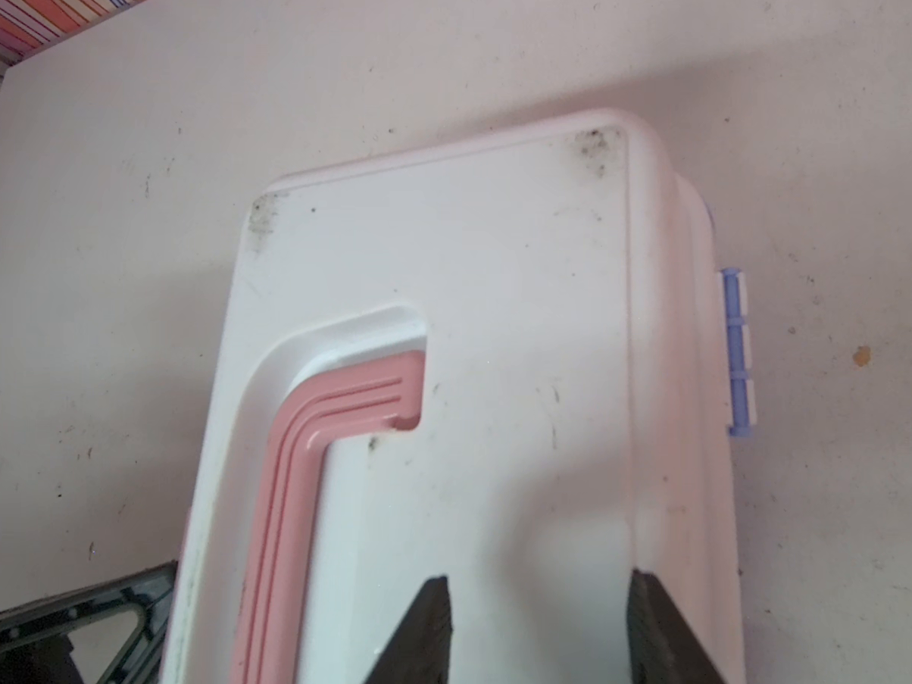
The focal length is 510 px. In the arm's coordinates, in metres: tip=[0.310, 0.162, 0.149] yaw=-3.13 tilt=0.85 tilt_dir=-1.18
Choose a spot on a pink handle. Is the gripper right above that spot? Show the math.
Pink handle: at (354, 400)
Going straight down, the gripper lands at: (548, 594)
Error right in the picture ≈ -0.057 m
Error up in the picture ≈ 0.042 m
Picture right, in the arm's axes = (cos(yaw), sin(yaw)) = (cos(-3.13), sin(-3.13)) = (-1.000, -0.012)
Picture up, in the arm's axes = (-sin(yaw), cos(yaw)) = (0.012, -1.000)
Move = error right * picture right + error up * picture up = -0.057 * (-1.000, -0.012) + 0.042 * (0.012, -1.000) = (0.058, -0.041) m
New position = tip + move = (0.310, 0.162) + (0.058, -0.041) = (0.368, 0.121) m
Length of the move = sqrt(0.058^2 + (-0.041)^2) = 0.071 m
Lined up (within 0.02 m)? 0.071 >= 0.02, so no
